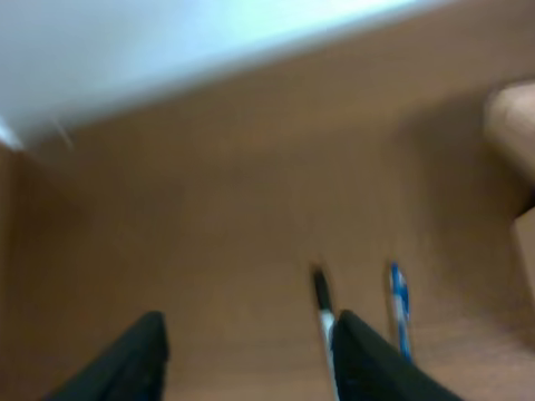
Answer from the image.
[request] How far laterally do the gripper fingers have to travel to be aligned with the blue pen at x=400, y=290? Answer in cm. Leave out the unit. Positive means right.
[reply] +14.9
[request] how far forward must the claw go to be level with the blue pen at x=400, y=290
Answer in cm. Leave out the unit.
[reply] 22.2
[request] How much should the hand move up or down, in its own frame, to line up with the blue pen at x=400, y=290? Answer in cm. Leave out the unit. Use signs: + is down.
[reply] +17.2
